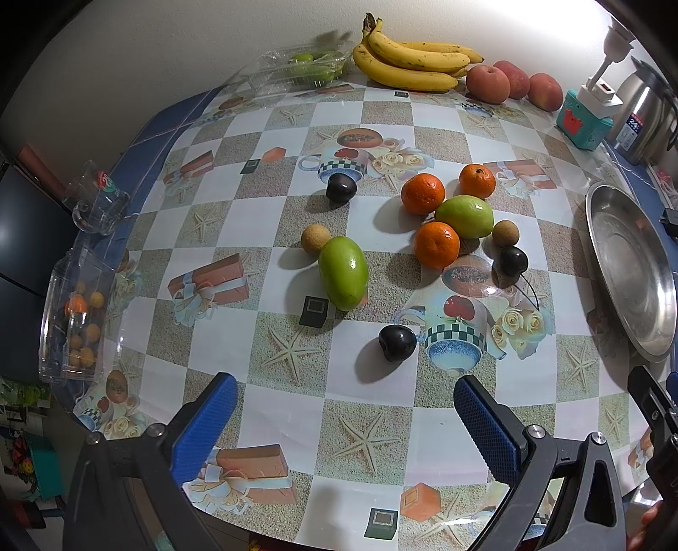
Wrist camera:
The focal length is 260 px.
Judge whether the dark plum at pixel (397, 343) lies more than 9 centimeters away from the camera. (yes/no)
yes
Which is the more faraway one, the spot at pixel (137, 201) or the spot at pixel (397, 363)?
the spot at pixel (137, 201)
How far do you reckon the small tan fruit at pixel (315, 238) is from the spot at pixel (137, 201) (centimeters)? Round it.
roughly 34 centimeters
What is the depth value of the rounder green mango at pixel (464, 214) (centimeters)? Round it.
roughly 19 centimeters
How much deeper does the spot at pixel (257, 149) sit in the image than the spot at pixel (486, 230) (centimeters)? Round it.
roughly 9 centimeters
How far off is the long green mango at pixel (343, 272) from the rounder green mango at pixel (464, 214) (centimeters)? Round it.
roughly 11 centimeters
